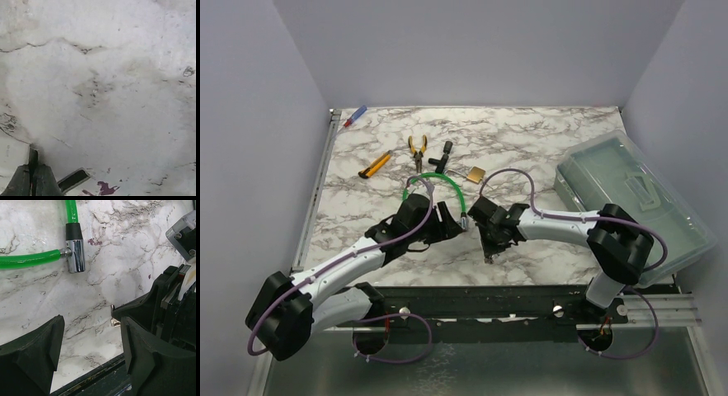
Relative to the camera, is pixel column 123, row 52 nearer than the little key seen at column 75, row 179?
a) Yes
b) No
a
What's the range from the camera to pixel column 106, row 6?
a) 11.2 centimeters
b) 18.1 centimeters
a
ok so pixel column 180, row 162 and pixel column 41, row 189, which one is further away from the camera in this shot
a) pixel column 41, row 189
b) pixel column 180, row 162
b
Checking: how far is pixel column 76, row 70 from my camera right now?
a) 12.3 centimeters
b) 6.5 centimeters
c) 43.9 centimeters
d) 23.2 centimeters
a
